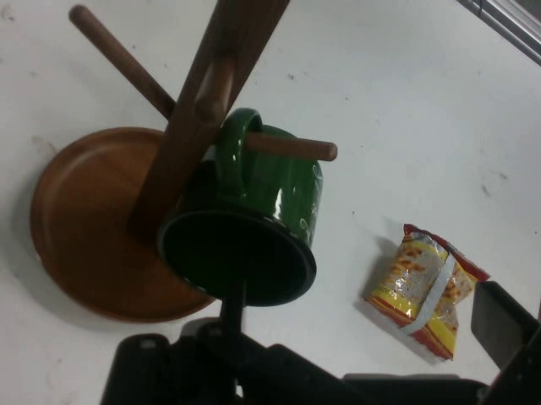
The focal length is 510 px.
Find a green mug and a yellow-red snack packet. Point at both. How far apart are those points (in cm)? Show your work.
Green mug: pixel (264, 197), depth: about 26.2 cm
Yellow-red snack packet: pixel (428, 278), depth: about 41.8 cm
Gap in the image plane: about 14.7 cm
Depth gap = 41.8 - 26.2 = 15.6 cm
Distance = sqrt(gap in the image plane^2 + depth gap^2) = sqrt(14.7^2 + 15.6^2) = 21.4 cm
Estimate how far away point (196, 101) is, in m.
0.154
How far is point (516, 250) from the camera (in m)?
0.525
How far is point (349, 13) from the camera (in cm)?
58.6
